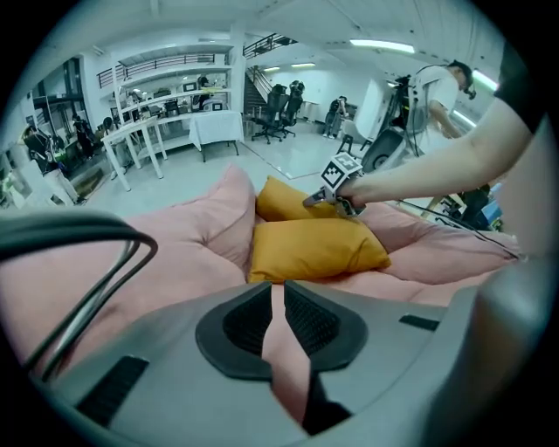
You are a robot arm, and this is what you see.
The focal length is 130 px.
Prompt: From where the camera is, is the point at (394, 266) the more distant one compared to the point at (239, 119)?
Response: no

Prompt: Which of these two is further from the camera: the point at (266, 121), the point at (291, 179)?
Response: the point at (266, 121)

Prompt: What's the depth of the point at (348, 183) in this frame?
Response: 0.31 m

